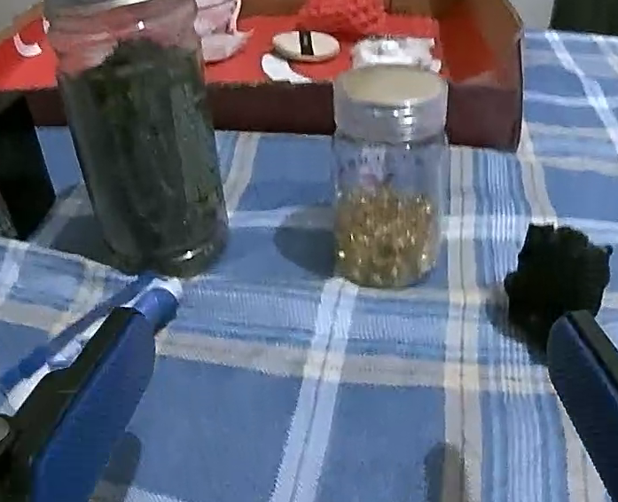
Question: What distance is the spot at x=72, y=126 from the camera at?
Answer: 18.7cm

Question: Give the pixel coordinates of a black fluffy ball.
Answer: x=561, y=276

Question: What's farther from the viewpoint: the spot at x=493, y=128 or the spot at x=314, y=442?
Answer: the spot at x=493, y=128

